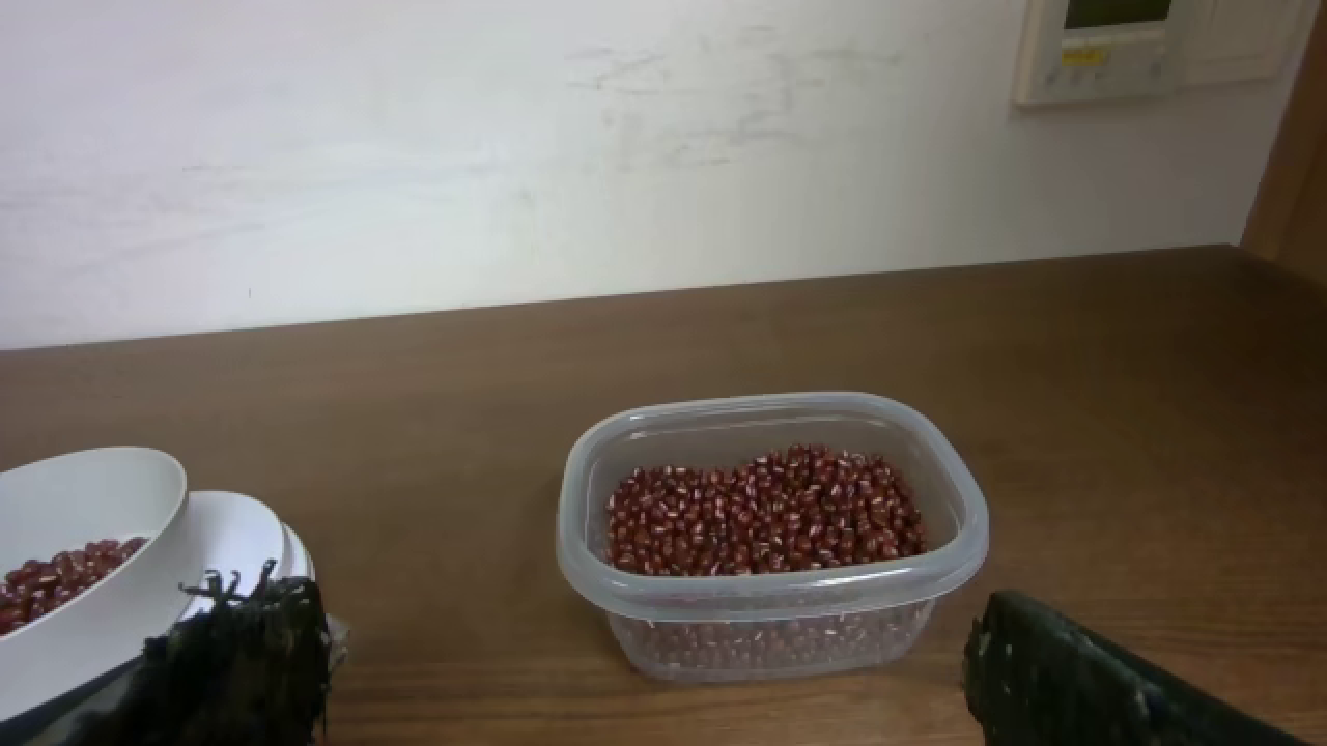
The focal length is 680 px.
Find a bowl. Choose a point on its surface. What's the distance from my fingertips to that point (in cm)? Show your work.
Where the fingertips would meet: at (656, 619), depth ~ 9.5 cm
Bowl: at (809, 622), depth ~ 24.4 cm
Forward = object depth - fingertip depth = 24.4 - 9.5 = 14.9 cm
Right of the fingertips ~ 5.6 cm
Down from the fingertips ~ 5.6 cm
Total distance = sqrt(forward**2 + right**2 + down**2) = sqrt(14.9**2 + 5.6**2 + 5.6**2) = 16.9 cm
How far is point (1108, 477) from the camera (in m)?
0.363
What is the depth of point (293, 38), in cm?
51.3
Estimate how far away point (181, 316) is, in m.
0.616
